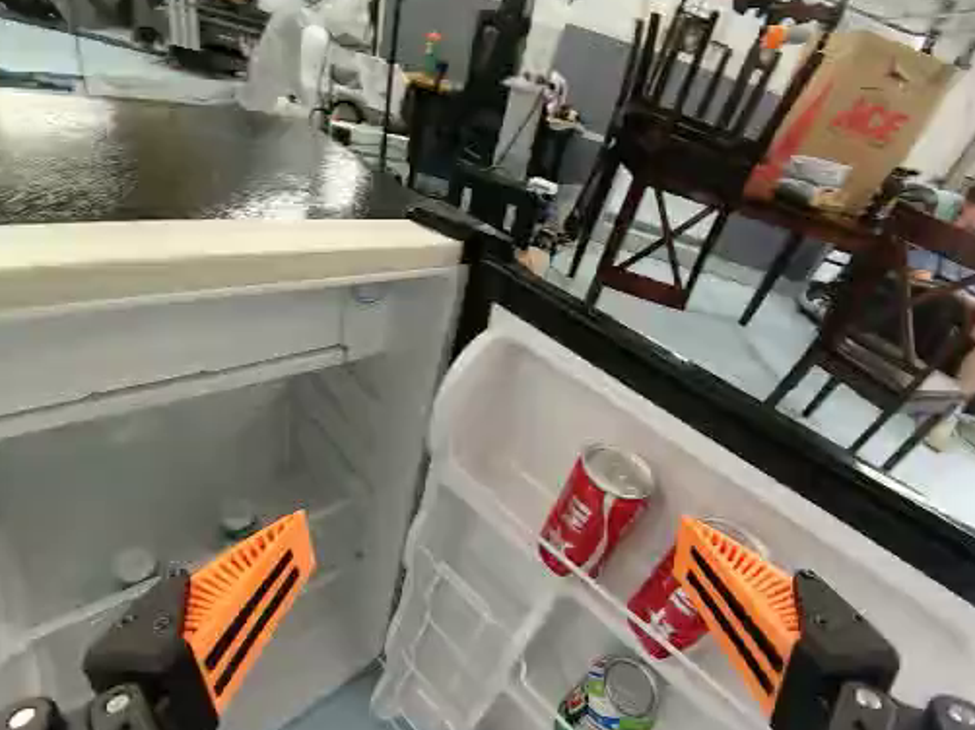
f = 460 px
- Toward the red can at (606, 492): does the cardboard box at (874, 94) go closer to the camera or farther from the camera? Format: JSON
- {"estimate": "closer"}
- The cardboard box at (874, 94) stays where it is. Does the red can at (606, 492) need to be moved left or right to reach it? Format: JSON
- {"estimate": "right"}
- Relative to the green can at (610, 705), is the fridge at (94, 400) on the left or the right in the image? Format: JSON
- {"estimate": "left"}
- The gripper's maximum opening is 10 centimeters. Is the red can at (606, 492) narrow enough to go between the fingers? Format: JSON
- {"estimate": true}
- The cardboard box at (874, 94) stays put; to reach it, must the fridge at (94, 400) move farther from the camera or closer to it? Format: JSON
- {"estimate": "farther"}
- The cardboard box at (874, 94) stays put; to reach it, must the green can at (610, 705) move farther from the camera or closer to it? Format: JSON
- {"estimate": "farther"}
